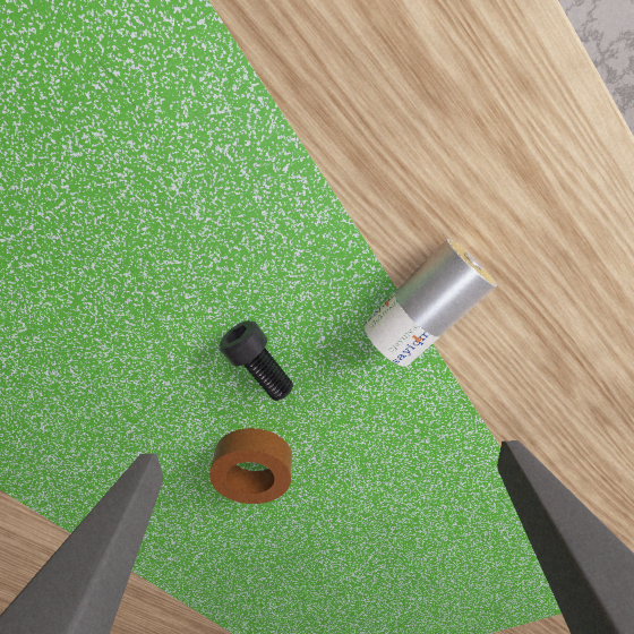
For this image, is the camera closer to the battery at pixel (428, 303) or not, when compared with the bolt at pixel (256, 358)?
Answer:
yes
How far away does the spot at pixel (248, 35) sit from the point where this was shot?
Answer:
185 mm, roughly.
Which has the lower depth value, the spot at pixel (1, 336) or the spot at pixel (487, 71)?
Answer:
The spot at pixel (487, 71) is nearer the lens.
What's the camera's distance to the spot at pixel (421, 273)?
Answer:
The spot at pixel (421, 273) sits about 219 mm away.
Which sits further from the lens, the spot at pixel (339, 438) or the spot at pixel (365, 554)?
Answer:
It's the spot at pixel (365, 554).
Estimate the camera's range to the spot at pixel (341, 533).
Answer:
Its depth is about 365 mm.
